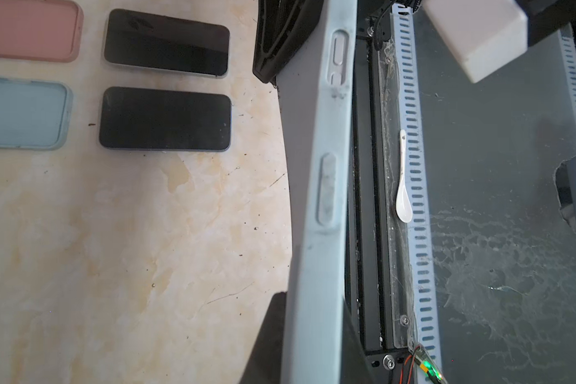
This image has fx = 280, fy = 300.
How far should the jaws open to grab the bare black phone seen at column 149, row 120 (centimeters)? Just the number. Answer: 7.1
depth from camera for the bare black phone seen at column 149, row 120
Give it in centimeters. Just the number. Answer: 34.0
